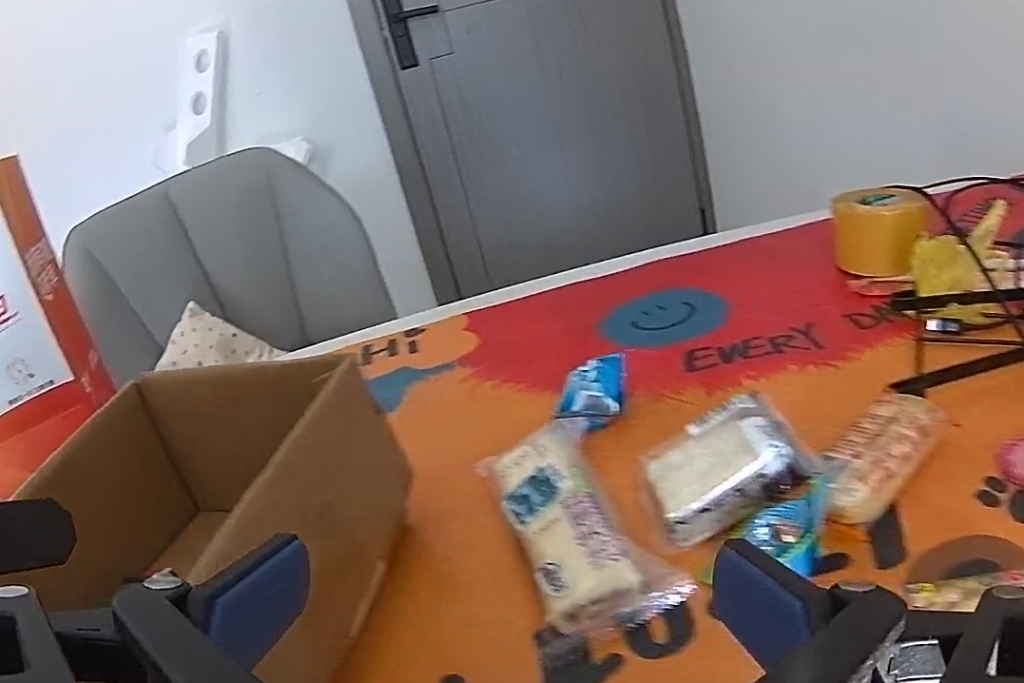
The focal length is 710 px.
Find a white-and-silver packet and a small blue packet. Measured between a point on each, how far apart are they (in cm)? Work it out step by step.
White-and-silver packet: pixel (725, 478), depth ~ 29.3 cm
Small blue packet: pixel (594, 388), depth ~ 38.8 cm
Difference in the image plane ~ 5.9 cm
Depth difference = 38.8 - 29.3 = 9.5 cm
Straight-line distance = sqrt(difference in the image plane**2 + depth difference**2) = sqrt(5.9**2 + 9.5**2) = 11.2 cm
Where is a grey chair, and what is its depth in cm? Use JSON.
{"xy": [222, 249], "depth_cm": 100.0}
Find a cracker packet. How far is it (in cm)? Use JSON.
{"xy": [880, 456], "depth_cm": 28.6}
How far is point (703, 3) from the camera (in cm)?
160.7
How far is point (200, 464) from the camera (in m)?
0.391
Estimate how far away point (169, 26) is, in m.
1.660
